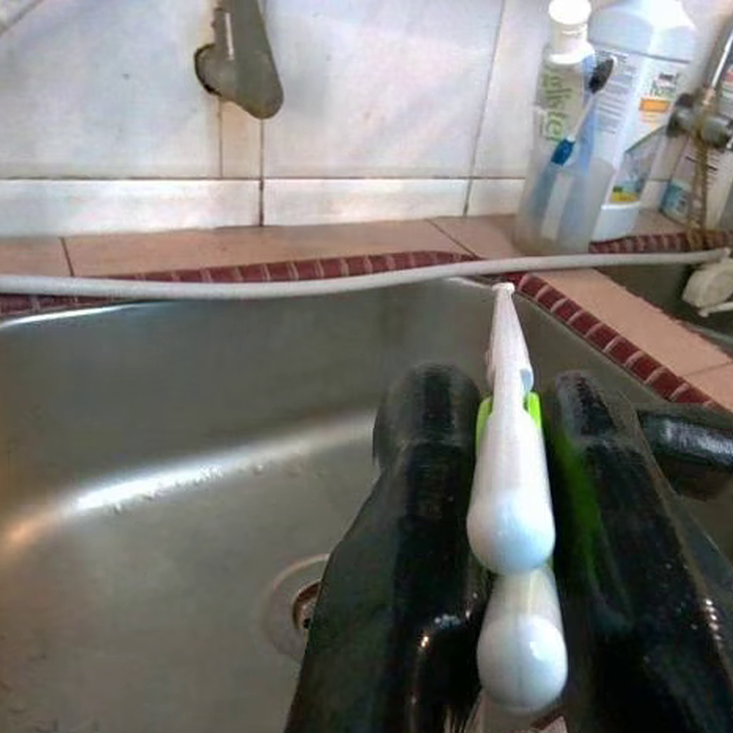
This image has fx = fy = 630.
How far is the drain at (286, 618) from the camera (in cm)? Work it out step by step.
True span ≈ 6.2 cm
Edge pixels: (278, 650), (301, 561)
Span in the image = sqrt((301 - 278)^2 + (650 - 561)^2) = 92 px
Depth = focal length * true span / span in the image = 630 * 6.2 / 92 = 42.5 cm
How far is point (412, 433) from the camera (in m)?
0.083
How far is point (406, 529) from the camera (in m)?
0.065
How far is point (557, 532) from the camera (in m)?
0.070
